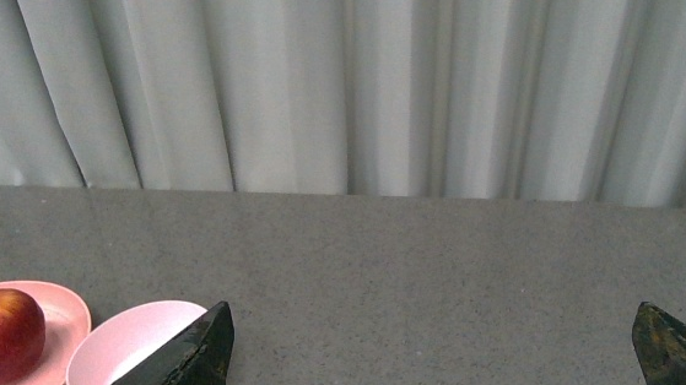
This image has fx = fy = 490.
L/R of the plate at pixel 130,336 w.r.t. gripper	left
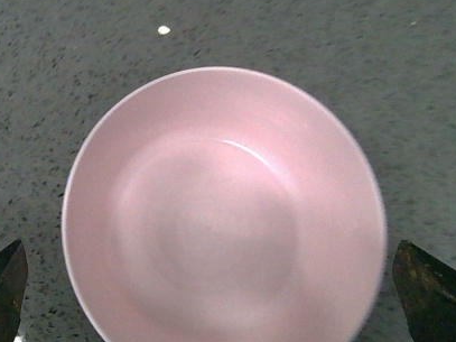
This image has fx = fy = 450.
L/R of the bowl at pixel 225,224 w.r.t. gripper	right
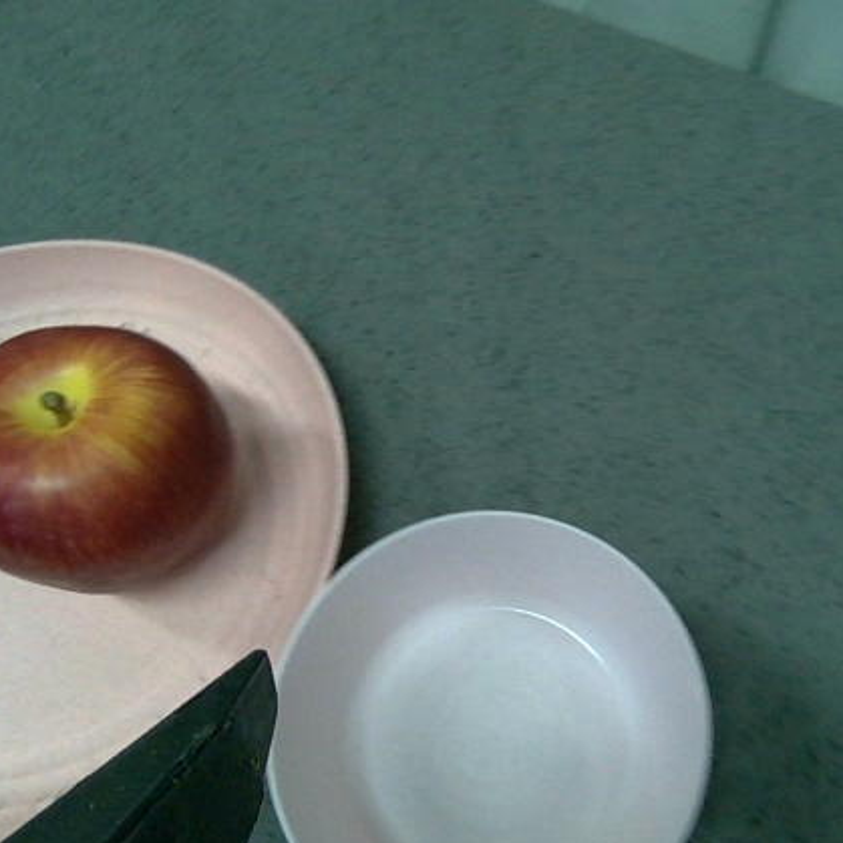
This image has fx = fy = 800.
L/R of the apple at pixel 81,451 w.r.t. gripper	left
